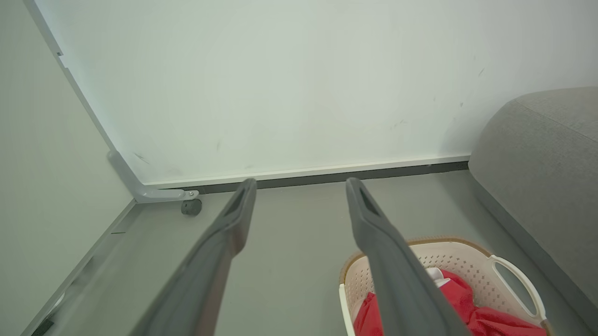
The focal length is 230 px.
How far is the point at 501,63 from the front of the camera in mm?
607

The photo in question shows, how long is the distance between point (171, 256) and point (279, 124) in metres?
0.502

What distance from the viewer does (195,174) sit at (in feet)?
2.562

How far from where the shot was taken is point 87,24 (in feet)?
1.671

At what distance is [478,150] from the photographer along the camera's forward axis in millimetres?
612

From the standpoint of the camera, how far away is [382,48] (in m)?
0.578

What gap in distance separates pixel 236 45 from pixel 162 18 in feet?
0.598

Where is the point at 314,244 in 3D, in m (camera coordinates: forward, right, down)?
(0.639, 0.040, 0.192)

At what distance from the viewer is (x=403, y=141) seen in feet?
2.436

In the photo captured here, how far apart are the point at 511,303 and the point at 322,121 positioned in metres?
0.590

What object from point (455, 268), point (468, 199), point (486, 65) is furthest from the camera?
point (468, 199)

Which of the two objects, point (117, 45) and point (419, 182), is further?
point (419, 182)

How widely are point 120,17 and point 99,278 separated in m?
0.688

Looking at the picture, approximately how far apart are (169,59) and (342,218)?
2.151ft

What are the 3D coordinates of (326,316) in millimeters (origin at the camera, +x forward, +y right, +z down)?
(494, 57, 311)

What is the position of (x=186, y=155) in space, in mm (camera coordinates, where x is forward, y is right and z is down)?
(735, -375, -74)

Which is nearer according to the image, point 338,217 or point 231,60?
point 231,60

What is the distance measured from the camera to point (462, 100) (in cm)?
66.7

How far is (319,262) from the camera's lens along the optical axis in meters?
0.598

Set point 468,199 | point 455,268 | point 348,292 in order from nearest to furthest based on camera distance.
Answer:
1. point 348,292
2. point 455,268
3. point 468,199

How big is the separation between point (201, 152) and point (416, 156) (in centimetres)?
72.8

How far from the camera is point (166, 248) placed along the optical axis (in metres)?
0.658
